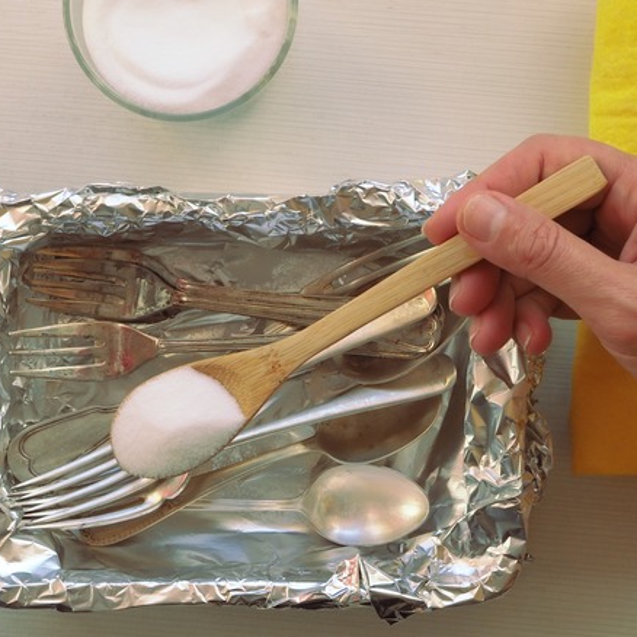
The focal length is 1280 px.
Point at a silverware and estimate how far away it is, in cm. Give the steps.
Location: (115, 483)
Opposite edges: (23, 514), (451, 370)
Span in pixels = sqrt((451 - 23)^2 + (514 - 370)^2) = 452 px
Physical span: about 19.1 cm
Depth = focal length * physical span / span in pixels = 1280 * 19.1 / 452 = 54.1 cm
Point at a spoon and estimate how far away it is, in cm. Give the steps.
Location: (252, 375)
Opposite edges: (117, 458), (597, 166)
Span in pixels = sqrt((597 - 117)^2 + (458 - 166)^2) = 562 px
Physical span: about 22.8 cm
Depth = focal length * physical span / span in pixels = 1280 * 22.8 / 562 = 51.9 cm
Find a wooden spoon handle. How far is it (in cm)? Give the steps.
Location: (442, 262)
Opposite edges: (282, 355), (599, 169)
Span in pixels = sqrt((599 - 282)^2 + (355 - 169)^2) = 368 px
Physical span: about 14.6 cm
Depth = focal length * physical span / span in pixels = 1280 * 14.6 / 368 = 50.8 cm
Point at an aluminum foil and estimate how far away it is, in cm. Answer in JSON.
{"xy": [220, 546], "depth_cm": 56.5}
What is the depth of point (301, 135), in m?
0.59
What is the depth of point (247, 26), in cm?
57.7
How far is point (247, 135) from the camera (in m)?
0.59
